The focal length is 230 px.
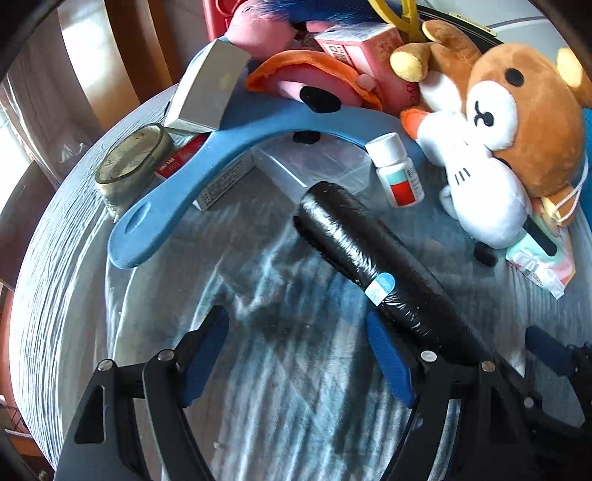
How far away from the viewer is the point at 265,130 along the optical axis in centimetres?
14.7

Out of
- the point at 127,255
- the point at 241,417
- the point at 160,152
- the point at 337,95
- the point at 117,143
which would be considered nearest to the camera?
the point at 241,417

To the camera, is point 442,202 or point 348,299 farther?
point 442,202

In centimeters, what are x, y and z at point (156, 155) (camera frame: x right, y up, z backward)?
(-12.9, 8.8, -17.0)

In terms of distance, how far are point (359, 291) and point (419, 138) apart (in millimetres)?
130

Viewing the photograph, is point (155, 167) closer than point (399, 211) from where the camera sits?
No

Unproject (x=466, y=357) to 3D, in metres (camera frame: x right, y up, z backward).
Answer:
(0.080, -0.050, -0.075)

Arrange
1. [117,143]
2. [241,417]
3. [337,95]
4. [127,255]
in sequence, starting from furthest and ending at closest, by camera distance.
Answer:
[117,143] → [337,95] → [127,255] → [241,417]

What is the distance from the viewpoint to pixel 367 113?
0.15 metres

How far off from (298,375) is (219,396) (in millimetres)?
46

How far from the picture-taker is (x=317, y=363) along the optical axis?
0.11m

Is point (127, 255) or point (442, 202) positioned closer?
point (127, 255)

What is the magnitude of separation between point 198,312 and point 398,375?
11.2cm

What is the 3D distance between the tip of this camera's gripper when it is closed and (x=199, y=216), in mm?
101

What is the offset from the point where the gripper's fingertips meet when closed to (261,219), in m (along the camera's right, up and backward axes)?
(-0.023, 0.057, -0.027)

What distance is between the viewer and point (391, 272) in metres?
0.10

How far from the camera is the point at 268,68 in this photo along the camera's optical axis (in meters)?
0.14

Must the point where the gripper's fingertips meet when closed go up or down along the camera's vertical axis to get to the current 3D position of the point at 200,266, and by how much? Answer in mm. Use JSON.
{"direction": "up", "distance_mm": 24}

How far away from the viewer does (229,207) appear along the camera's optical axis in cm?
16.6

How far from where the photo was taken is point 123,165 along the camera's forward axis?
19.1 centimetres

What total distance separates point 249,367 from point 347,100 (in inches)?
7.85

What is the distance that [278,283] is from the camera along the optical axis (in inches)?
5.23

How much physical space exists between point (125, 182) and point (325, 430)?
0.23 m

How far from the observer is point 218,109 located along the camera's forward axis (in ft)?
0.46

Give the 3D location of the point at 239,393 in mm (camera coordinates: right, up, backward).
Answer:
(-30, -77, -103)

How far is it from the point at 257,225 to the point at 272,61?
0.14 metres

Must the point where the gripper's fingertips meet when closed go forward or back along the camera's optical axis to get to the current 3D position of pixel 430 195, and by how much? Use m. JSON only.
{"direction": "forward", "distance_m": 0.029}
